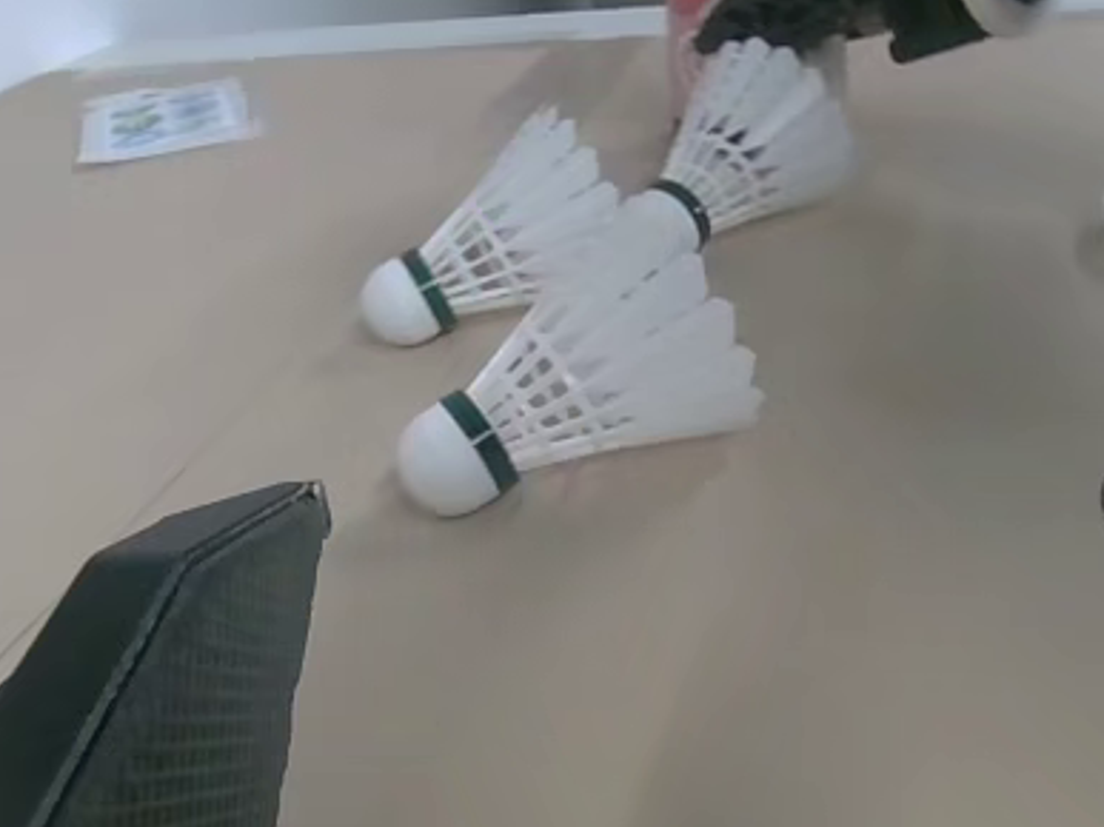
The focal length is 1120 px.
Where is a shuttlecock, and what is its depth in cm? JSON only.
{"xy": [534, 212], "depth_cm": 32.5}
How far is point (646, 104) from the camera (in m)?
0.52
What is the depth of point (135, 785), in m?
0.06
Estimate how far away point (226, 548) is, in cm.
7.8
